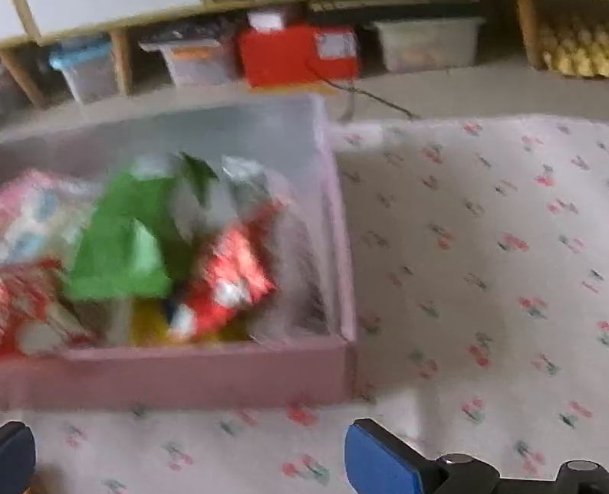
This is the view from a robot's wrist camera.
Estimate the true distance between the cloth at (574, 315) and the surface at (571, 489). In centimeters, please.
20.2 cm.
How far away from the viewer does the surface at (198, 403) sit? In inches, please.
9.4 in.
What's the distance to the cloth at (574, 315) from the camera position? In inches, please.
10.3 in.
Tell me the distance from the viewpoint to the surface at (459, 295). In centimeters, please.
27.8 cm.
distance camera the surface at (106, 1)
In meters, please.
0.994 m.
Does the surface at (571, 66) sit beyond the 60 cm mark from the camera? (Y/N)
Y.
